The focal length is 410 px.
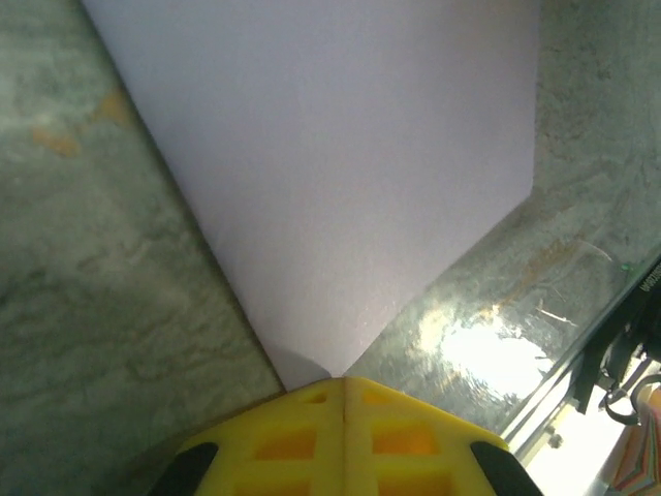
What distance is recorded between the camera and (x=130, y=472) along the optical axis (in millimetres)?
68

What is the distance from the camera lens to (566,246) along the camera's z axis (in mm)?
169

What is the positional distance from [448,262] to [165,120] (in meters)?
0.082

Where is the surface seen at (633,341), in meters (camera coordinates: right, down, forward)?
(0.213, 0.066, 0.287)

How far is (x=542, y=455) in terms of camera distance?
0.266 m

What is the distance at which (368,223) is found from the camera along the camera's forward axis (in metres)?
0.086

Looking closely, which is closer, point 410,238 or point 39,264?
point 39,264

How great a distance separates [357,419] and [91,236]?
1.98 inches

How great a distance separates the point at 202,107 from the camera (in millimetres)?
56

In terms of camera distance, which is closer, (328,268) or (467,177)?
(328,268)

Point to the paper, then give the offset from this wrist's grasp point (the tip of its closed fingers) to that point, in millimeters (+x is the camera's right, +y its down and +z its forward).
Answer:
[341, 176], offset (0, -49, -17)

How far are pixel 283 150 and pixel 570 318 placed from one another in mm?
201

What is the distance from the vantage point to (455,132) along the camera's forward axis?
0.310ft

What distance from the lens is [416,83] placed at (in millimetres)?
81

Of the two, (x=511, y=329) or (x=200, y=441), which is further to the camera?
(x=511, y=329)

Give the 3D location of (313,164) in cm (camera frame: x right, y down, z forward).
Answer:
(-0.4, -1.5, 7.1)

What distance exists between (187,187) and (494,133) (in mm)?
81

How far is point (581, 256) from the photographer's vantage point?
18.7 centimetres
